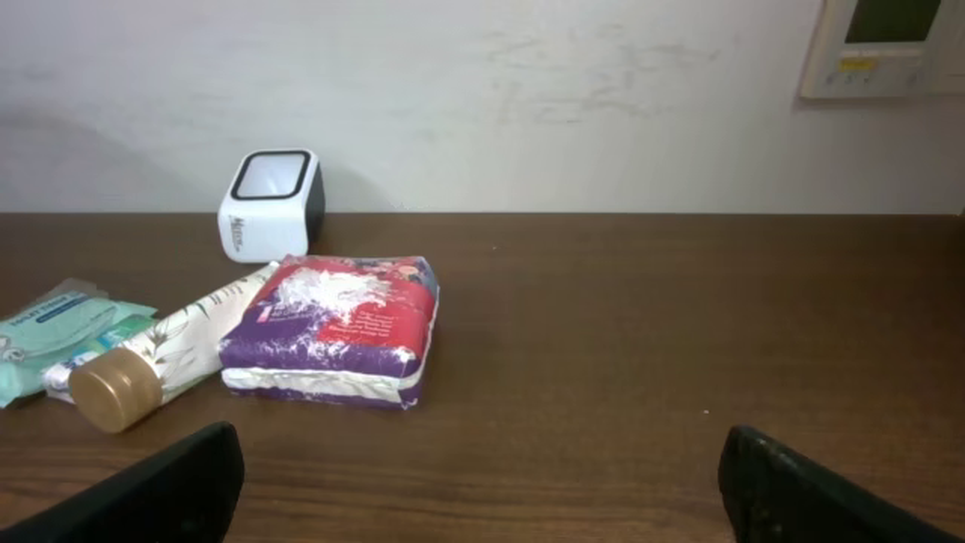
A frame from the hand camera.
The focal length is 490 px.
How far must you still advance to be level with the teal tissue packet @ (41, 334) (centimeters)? 21.6
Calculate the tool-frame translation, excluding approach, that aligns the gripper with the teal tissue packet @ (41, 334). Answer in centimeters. left by 30.7 / down by 11.1
